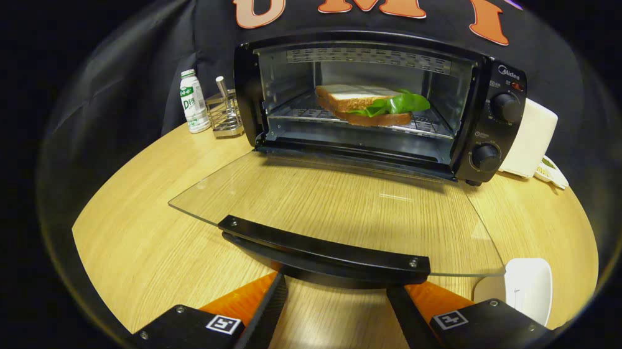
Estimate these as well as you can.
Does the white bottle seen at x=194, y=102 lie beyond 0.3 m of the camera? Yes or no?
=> yes
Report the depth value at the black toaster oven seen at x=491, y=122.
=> 13.9 cm, roughly.
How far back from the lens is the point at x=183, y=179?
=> The camera is 28.8 cm from the point at x=183, y=179.
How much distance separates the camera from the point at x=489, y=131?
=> It's 14.7 cm away.
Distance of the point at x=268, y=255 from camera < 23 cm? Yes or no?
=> yes
